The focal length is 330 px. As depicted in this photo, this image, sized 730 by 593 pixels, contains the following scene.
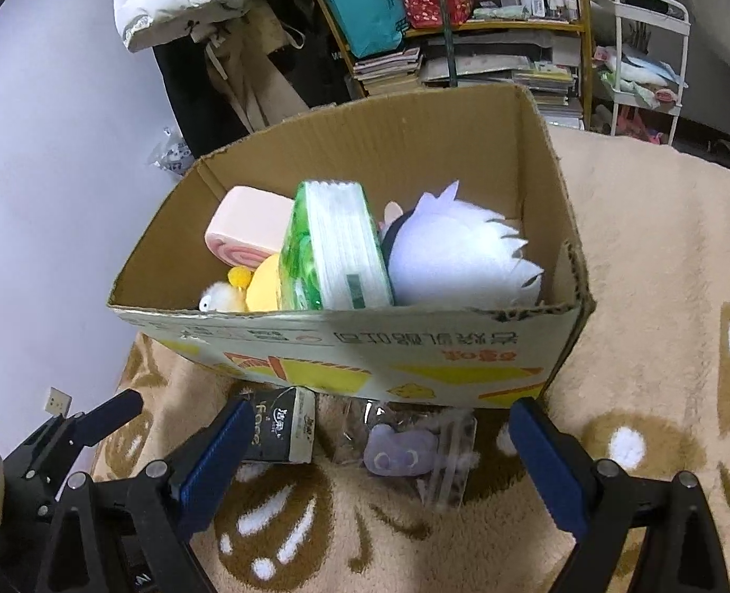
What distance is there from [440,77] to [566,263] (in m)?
0.918

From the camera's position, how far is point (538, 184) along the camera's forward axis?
133mm

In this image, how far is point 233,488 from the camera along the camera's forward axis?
0.626ft

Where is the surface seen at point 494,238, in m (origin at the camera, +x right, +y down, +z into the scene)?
(0.043, -0.020, 0.102)

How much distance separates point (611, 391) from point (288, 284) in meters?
0.182

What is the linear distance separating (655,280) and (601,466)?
0.183m

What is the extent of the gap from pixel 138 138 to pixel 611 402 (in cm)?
123.2

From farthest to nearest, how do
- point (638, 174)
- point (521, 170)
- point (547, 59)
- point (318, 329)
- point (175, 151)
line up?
point (175, 151)
point (547, 59)
point (638, 174)
point (521, 170)
point (318, 329)

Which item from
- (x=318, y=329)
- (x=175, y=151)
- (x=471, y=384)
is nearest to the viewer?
(x=318, y=329)

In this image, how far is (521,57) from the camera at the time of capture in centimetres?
64.6

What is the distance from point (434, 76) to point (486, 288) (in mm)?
915

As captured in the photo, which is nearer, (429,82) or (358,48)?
(358,48)

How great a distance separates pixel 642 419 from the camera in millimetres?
125

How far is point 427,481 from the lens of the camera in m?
0.157

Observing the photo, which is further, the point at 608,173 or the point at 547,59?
the point at 547,59

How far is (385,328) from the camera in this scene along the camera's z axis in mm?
93

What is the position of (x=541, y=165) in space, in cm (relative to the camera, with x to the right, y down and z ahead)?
(7.6, -5.8, 11.9)

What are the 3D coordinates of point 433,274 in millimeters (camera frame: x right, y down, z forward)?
(23, -7, 108)

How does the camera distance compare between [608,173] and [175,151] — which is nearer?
[608,173]

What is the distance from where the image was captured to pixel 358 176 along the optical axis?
0.219 metres

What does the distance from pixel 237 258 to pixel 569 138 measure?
342 mm

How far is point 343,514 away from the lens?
163 mm

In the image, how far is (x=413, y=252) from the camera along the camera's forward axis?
113mm
